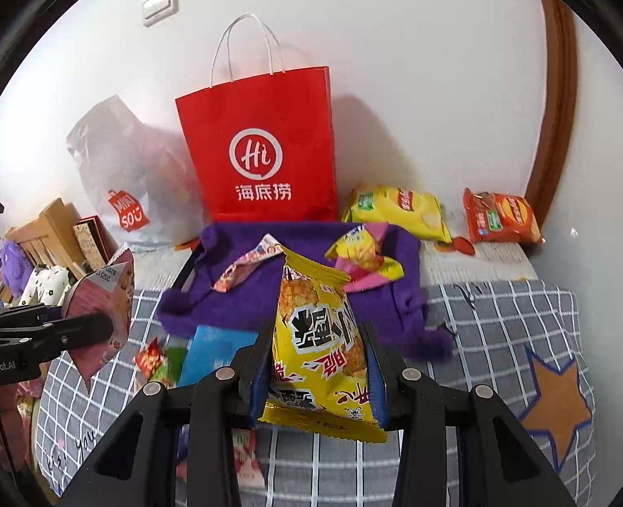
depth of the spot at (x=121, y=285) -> It's roughly 130 mm from the lens.
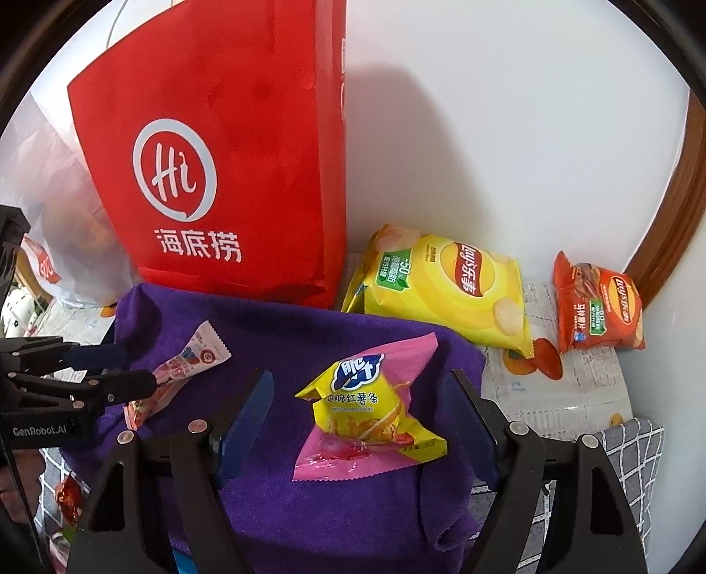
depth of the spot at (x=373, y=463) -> It's roughly 158 mm from the lens.
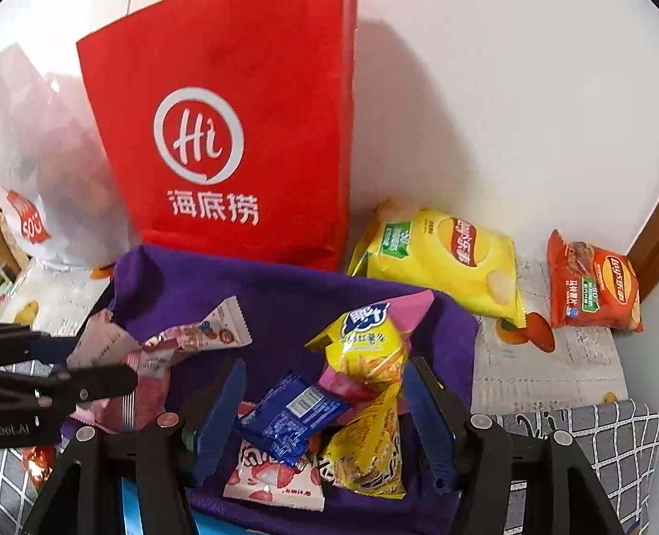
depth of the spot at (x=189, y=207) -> It's roughly 250 mm from the lens.
